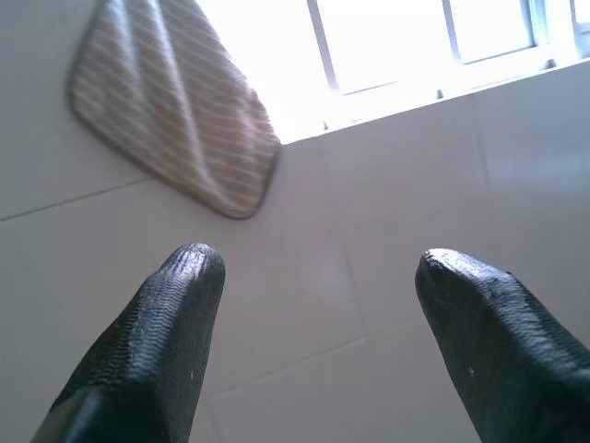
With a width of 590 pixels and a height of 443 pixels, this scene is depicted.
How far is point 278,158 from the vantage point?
39.4 centimetres

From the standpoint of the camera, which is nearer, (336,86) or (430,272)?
(430,272)

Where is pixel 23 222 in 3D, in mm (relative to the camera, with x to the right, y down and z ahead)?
(-258, 2, 353)

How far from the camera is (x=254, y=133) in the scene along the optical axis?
0.383 metres

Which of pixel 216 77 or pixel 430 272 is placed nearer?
pixel 430 272

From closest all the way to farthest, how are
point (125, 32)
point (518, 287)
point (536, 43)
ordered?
point (518, 287) < point (125, 32) < point (536, 43)

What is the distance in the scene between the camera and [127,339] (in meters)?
0.061

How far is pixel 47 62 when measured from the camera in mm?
335

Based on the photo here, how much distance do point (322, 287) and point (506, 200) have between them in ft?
0.845

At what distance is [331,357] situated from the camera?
43.9 cm

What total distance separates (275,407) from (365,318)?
0.479 feet

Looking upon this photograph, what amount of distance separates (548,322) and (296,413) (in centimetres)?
43.0

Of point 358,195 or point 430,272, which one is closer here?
point 430,272

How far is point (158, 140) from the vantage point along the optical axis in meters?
0.350

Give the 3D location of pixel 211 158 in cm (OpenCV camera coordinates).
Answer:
(-8.3, -6.1, 36.6)

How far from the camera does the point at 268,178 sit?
0.383 m

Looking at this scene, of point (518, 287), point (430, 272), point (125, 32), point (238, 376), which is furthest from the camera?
point (238, 376)

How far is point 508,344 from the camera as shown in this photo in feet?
0.210

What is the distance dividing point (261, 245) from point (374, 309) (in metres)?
0.158

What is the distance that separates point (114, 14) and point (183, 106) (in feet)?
0.322

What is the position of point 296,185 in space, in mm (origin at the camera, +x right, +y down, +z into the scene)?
(0, -38, 403)

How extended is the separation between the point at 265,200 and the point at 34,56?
9.60 inches

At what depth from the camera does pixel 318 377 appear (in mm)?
439
